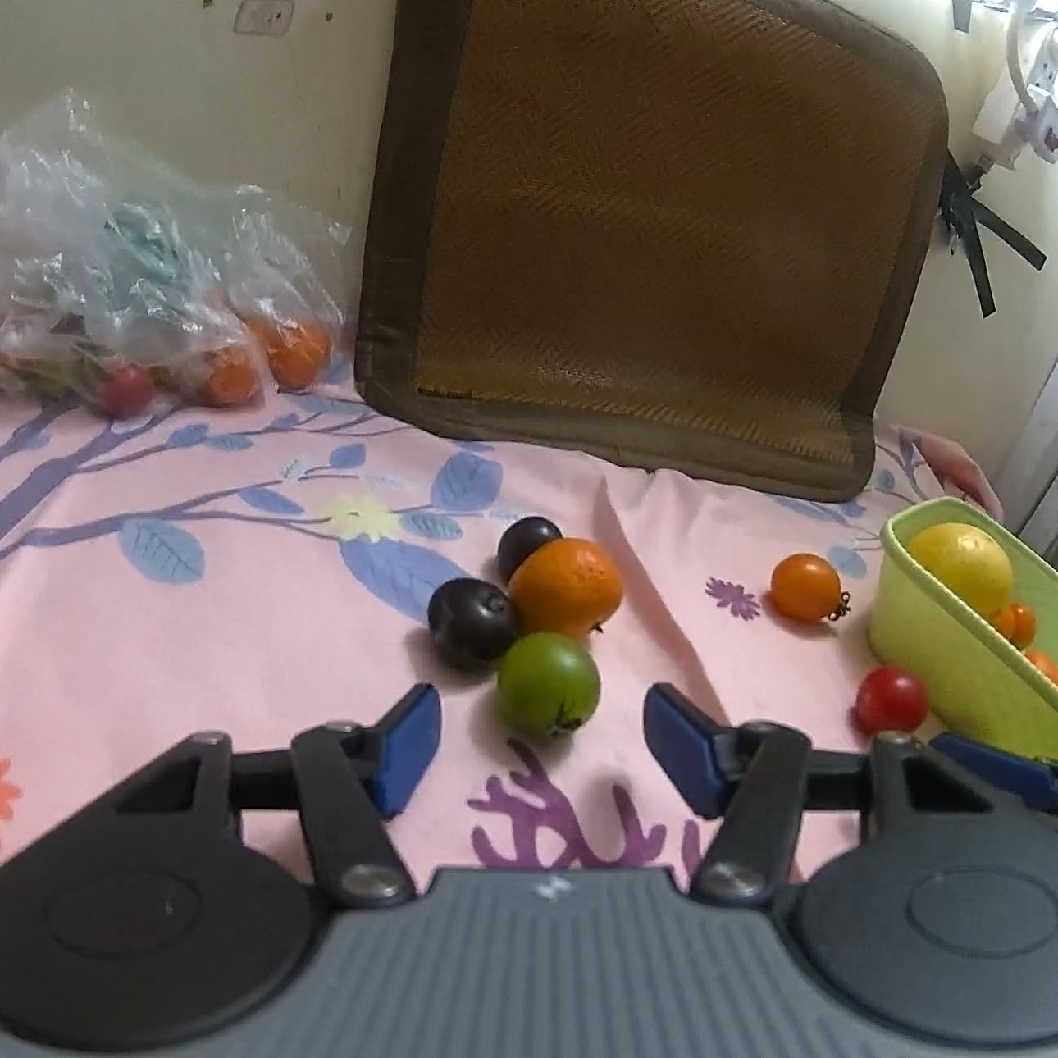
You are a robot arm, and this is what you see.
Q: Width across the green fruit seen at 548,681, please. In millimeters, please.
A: About 27 millimeters across.
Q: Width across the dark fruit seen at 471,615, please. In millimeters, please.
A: About 25 millimeters across.
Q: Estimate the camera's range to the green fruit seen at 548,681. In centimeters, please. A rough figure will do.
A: 16 centimeters.
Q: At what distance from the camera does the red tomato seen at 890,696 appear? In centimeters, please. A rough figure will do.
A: 19 centimeters or so.
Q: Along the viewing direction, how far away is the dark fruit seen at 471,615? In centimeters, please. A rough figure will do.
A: About 17 centimeters.
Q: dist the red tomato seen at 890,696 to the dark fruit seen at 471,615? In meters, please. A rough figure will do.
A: It's about 0.15 meters.
